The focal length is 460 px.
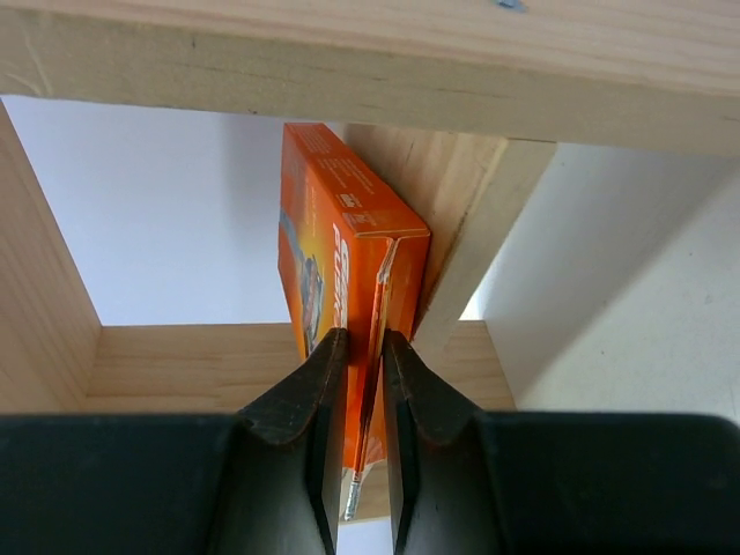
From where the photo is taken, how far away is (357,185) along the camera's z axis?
0.162 metres

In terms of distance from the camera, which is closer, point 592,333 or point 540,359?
point 592,333

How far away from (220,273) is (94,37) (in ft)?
1.754

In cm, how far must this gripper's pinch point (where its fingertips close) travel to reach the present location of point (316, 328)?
4.6

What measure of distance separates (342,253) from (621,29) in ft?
0.309

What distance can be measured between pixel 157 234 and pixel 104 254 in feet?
0.237

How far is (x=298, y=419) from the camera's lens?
7.7 centimetres

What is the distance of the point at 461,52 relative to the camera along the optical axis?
3.30 inches

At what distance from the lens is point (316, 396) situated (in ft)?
0.293

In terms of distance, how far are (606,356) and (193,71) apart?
0.362 meters

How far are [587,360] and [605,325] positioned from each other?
0.119 feet

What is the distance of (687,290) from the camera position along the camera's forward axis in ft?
0.932

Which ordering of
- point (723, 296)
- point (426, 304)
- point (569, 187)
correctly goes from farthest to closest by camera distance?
point (569, 187) → point (723, 296) → point (426, 304)

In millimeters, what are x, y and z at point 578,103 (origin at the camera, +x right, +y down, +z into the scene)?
(43, -35, 91)

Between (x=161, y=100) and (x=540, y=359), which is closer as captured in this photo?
(x=161, y=100)

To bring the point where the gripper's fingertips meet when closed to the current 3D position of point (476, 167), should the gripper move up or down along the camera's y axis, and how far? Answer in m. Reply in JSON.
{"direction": "up", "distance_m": 0.045}

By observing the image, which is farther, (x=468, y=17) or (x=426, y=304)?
(x=426, y=304)

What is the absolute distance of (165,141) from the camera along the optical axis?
431mm

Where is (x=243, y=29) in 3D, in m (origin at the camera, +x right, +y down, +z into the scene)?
(-0.020, -0.040, 0.073)

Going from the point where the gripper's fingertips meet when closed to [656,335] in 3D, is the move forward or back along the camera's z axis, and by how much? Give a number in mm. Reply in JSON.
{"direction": "forward", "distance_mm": 157}

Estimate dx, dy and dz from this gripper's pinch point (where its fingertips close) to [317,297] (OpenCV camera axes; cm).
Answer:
(-1.7, -1.0, 3.5)

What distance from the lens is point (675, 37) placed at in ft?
0.380

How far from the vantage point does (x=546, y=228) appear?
425 mm

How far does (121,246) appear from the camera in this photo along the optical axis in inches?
20.52

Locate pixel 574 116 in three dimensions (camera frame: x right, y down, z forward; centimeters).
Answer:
(4.3, -3.3, 9.3)

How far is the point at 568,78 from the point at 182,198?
464mm

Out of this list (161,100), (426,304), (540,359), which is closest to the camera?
(161,100)
